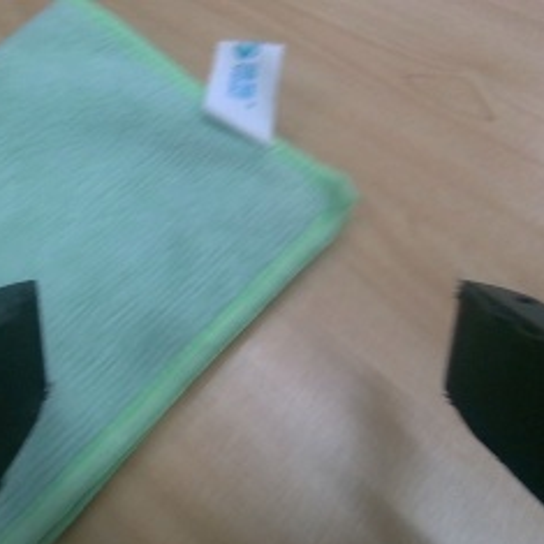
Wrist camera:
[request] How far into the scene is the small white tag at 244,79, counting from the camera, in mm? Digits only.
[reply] 151
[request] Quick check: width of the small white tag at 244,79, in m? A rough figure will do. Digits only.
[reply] 0.02
